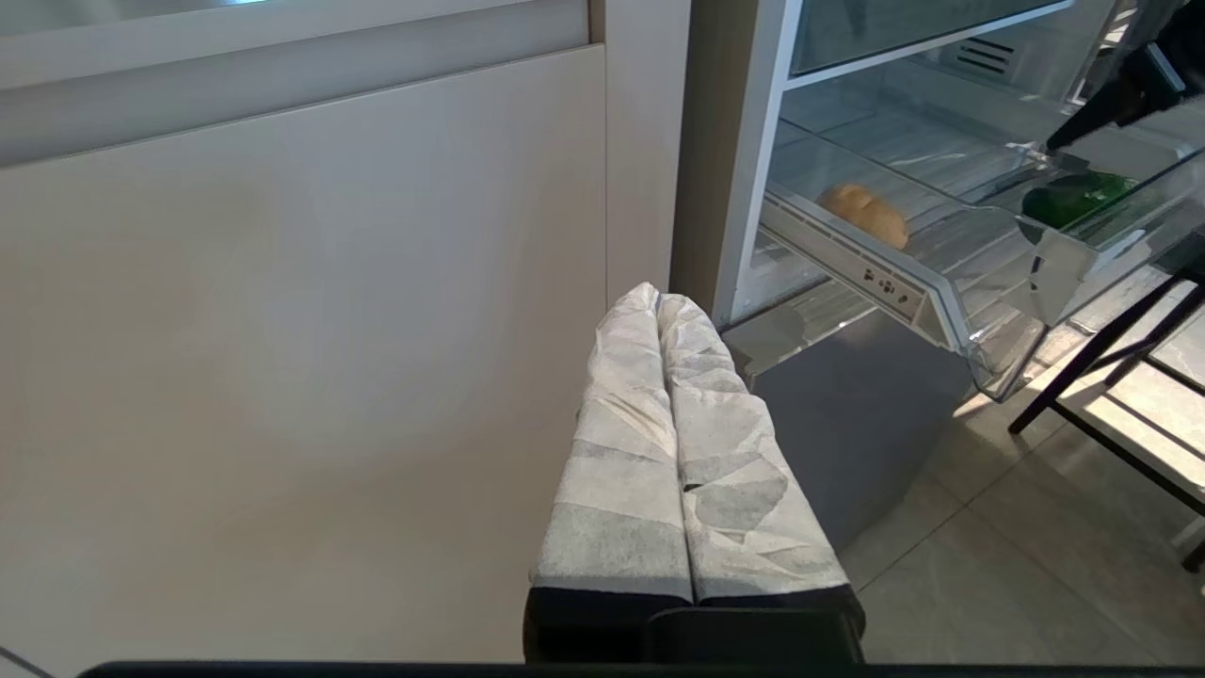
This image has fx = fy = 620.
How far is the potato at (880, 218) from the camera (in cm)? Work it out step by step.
True size ≈ 8.2 cm
Edges: (829, 189), (908, 234)
Size in pixels = √((908 - 829)² + (234 - 189)²) = 91 px
Distance = focal length × true size / size in pixels = 620 × 8.2 / 91 = 55.9 cm
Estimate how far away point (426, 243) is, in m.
0.40
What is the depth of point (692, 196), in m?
0.54
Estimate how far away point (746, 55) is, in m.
0.44
